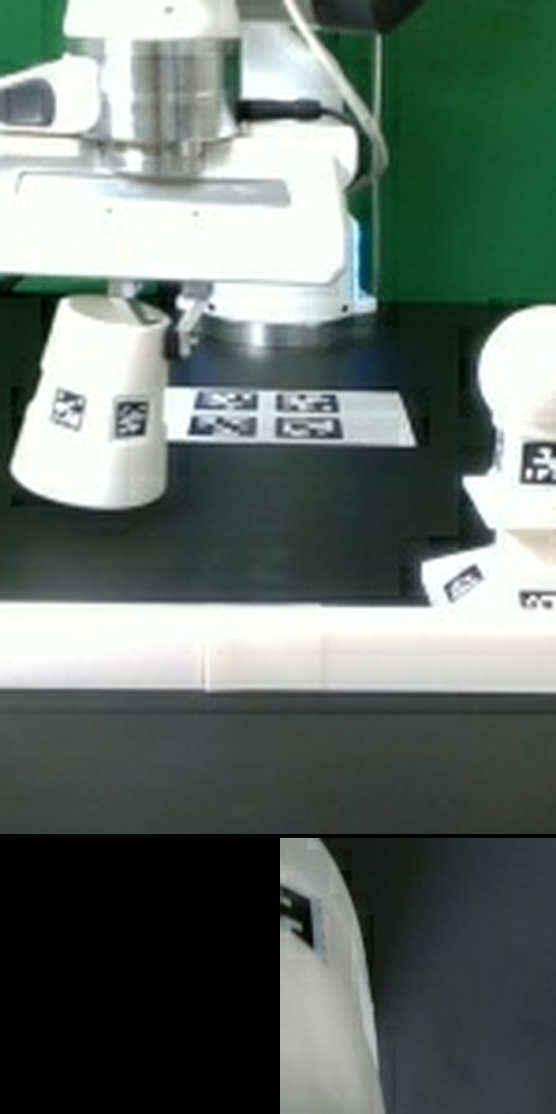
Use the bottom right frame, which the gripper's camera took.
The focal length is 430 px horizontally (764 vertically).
please estimate depth for point (447, 1015)
[A] 12.1 in [B] 2.4 in [C] 4.1 in [D] 7.1 in
[D] 7.1 in
please estimate depth for point (411, 1040)
[A] 7.1 in [B] 14.3 in
[A] 7.1 in
please estimate depth for point (455, 908)
[A] 6.8 in [B] 11.9 in
[A] 6.8 in
please estimate depth for point (491, 878)
[A] 6.8 in [B] 3.5 in
[A] 6.8 in
please estimate depth for point (479, 941)
[A] 7.0 in [B] 10.3 in [C] 15.3 in
[A] 7.0 in
please estimate depth for point (496, 908)
[A] 3.8 in [B] 12.5 in [C] 6.9 in
[C] 6.9 in
Depth to point (463, 1079), please.
[A] 3.5 in [B] 7.3 in
[B] 7.3 in
